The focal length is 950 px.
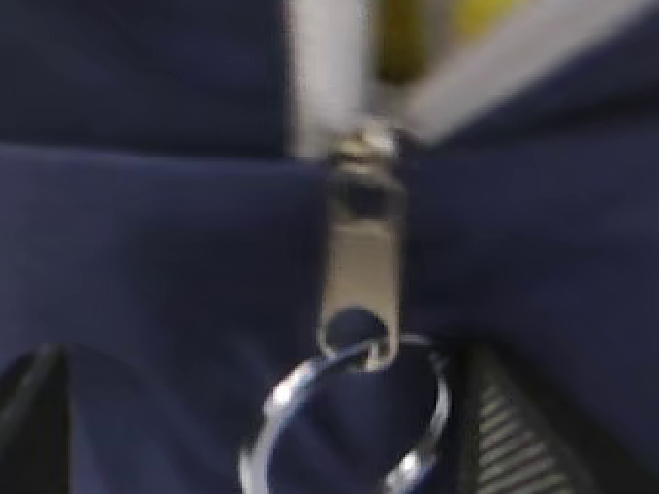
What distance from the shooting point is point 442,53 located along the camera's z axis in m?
0.115

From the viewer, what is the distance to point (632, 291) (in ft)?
0.395

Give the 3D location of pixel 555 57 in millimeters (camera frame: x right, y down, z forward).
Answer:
(20, -17, 84)

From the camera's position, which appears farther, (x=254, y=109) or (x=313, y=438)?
(x=313, y=438)

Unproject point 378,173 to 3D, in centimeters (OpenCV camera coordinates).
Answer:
(0.5, -0.7, 9.6)

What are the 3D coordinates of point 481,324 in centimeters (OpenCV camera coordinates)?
(1.9, 1.0, 11.9)

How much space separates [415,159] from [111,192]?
33 mm

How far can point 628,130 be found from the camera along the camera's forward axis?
0.359 feet

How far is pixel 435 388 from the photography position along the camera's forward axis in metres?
0.125

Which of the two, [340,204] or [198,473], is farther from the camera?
[198,473]

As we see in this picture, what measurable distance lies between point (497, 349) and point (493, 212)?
0.064 feet

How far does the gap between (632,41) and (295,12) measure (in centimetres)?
3.0

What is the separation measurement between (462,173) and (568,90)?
14mm

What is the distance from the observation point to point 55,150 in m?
0.099

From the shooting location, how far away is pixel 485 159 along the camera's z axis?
0.102 meters

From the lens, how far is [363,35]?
0.082 m

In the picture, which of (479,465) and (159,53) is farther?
(479,465)

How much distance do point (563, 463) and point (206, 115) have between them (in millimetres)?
47

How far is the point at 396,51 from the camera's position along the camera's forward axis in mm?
118

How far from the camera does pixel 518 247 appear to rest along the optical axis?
4.42 inches

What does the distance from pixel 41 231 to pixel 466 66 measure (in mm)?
52
